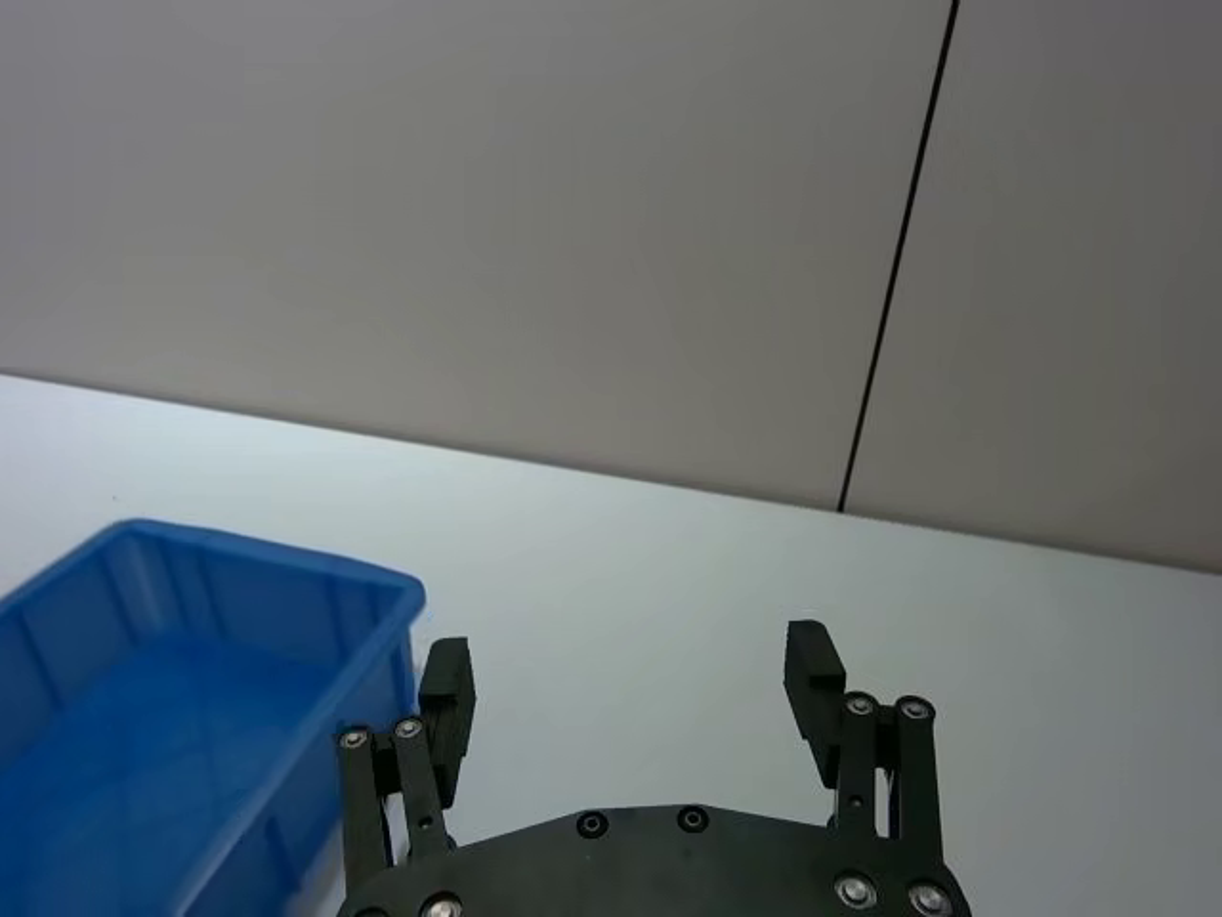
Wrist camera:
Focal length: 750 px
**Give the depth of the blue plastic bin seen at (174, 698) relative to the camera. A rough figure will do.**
About 0.38 meters.

